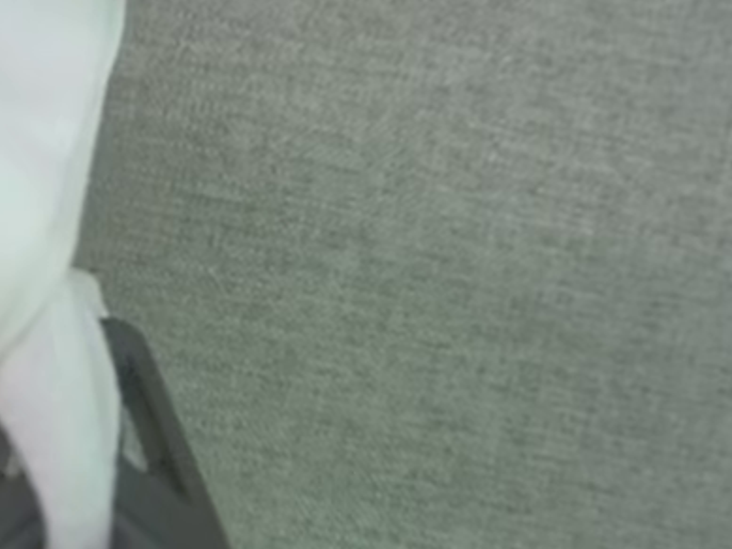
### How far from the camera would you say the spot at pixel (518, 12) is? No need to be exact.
Its depth is about 14 cm.

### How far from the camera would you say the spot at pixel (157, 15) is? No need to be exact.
Its depth is about 13 cm.

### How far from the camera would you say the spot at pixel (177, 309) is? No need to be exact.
Its depth is about 13 cm.

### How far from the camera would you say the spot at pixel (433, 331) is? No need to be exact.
Its depth is about 14 cm.

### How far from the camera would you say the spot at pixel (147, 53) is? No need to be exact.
Its depth is about 13 cm.

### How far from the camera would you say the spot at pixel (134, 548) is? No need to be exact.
Its depth is about 7 cm.

